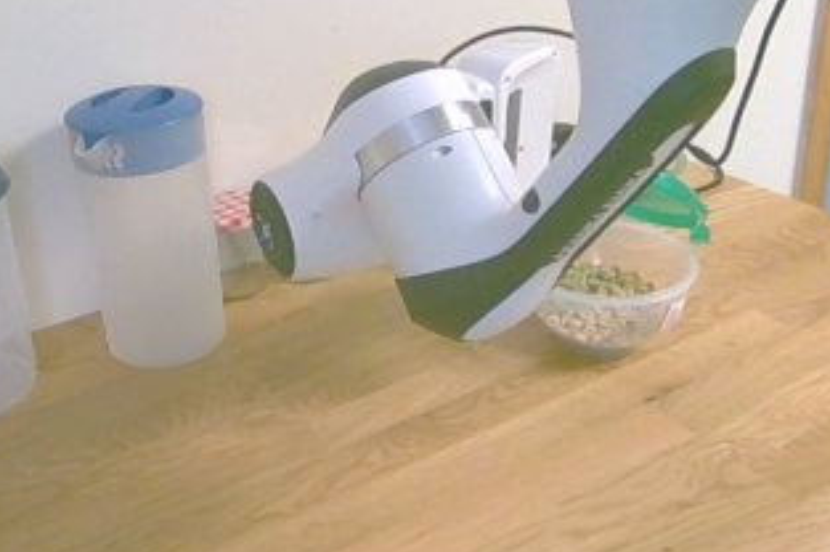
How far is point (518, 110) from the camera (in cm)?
78.7
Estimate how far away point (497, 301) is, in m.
0.61
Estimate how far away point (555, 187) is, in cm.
55.6
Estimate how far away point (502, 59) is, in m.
0.76
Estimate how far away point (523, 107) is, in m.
0.79
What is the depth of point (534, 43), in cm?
78.5
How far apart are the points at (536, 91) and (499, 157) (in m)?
0.17
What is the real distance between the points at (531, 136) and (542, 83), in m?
0.04
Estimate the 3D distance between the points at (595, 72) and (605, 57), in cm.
1.1
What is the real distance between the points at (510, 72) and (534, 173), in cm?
10.1
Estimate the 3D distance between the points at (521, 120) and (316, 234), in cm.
20.8
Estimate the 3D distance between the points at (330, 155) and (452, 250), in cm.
10.6
